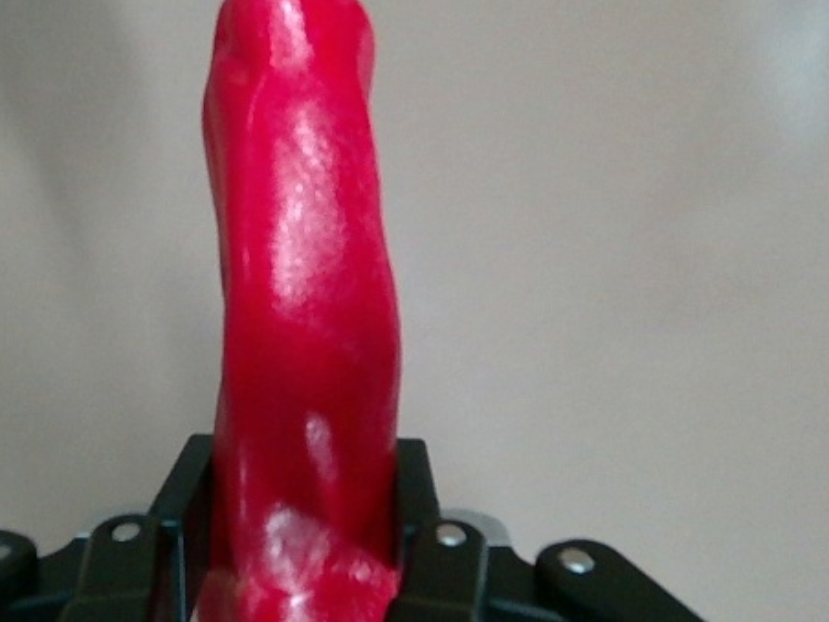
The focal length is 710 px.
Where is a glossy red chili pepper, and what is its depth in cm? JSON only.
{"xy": [301, 586], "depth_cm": 12.6}
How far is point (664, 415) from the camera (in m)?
0.474
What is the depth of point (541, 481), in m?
0.458
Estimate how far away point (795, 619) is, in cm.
56.8
